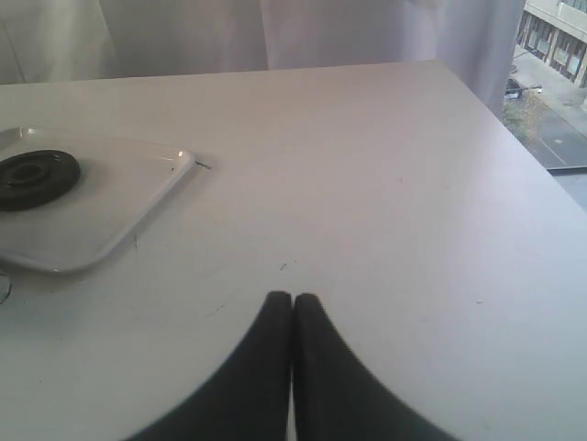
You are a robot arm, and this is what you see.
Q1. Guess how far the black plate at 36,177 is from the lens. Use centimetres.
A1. Its depth is about 43.6 cm.

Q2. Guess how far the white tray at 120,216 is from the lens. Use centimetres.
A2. Its depth is about 40.9 cm.

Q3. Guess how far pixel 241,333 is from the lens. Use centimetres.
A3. Its depth is about 29.5 cm.

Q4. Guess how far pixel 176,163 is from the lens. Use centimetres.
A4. Its depth is about 47.6 cm.

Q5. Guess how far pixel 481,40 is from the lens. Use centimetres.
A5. Its depth is about 70.0 cm.

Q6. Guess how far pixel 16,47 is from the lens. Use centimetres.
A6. Its depth is about 72.5 cm.

